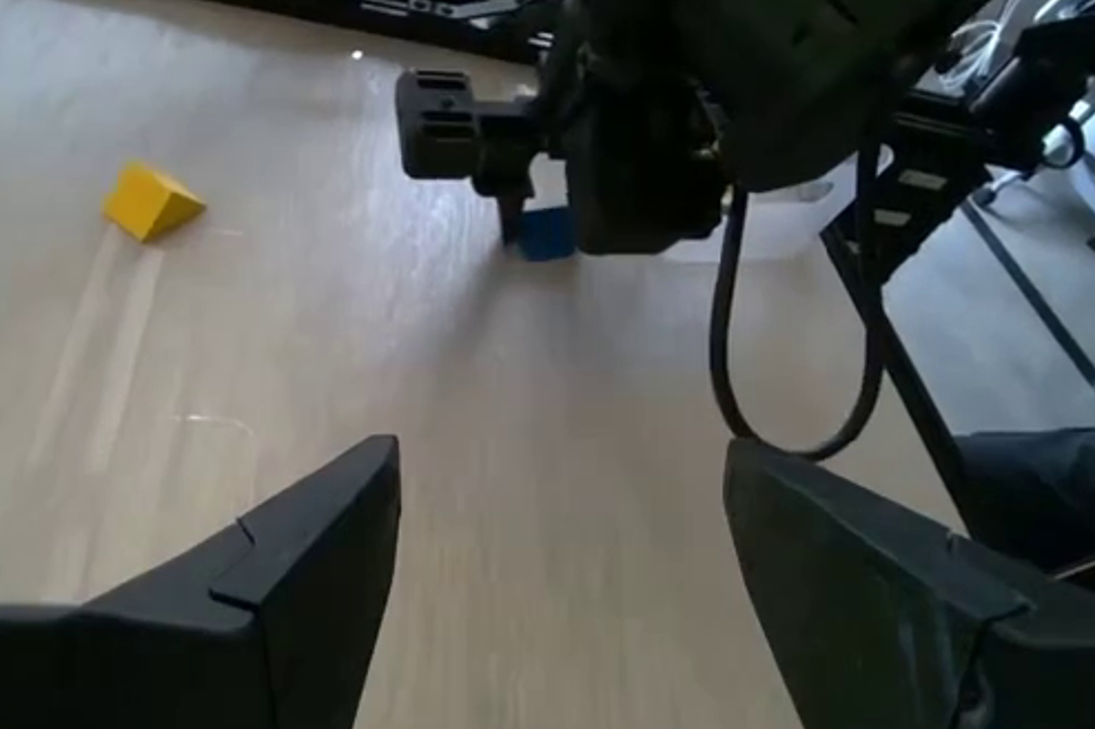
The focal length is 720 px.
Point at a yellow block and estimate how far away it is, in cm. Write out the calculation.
Location: (149, 207)
Edges: (118, 181), (177, 225)
Span in pixels = √((177 - 118)² + (225 - 181)²) = 74 px
Actual span ≈ 3.5 cm
Depth = focal length × actual span / span in pixels = 720 × 3.5 / 74 = 34.1 cm
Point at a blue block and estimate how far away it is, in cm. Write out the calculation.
Location: (548, 229)
Edges: (543, 208), (548, 261)
Span in pixels = √((548 - 543)² + (261 - 208)²) = 53 px
Actual span ≈ 3.0 cm
Depth = focal length × actual span / span in pixels = 720 × 3.0 / 53 = 40.8 cm
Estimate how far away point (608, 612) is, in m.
0.287
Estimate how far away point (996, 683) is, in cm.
5.5
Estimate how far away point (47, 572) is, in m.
0.246
